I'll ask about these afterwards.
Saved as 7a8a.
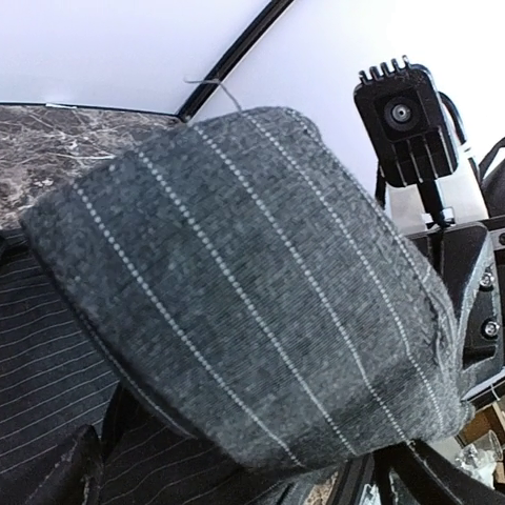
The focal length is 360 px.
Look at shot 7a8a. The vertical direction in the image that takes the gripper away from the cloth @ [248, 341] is down.
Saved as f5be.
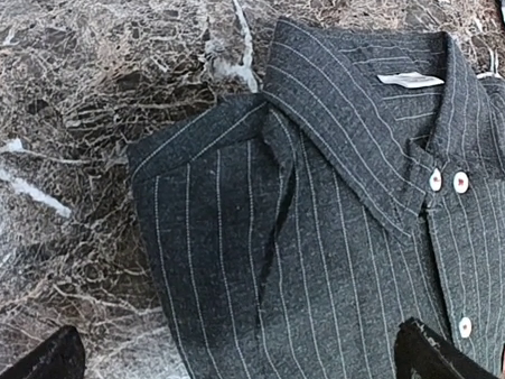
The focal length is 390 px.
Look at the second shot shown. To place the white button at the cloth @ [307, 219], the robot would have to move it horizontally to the left in the image.
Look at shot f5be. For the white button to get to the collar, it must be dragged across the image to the left.
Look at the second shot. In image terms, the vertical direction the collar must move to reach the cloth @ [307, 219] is down.
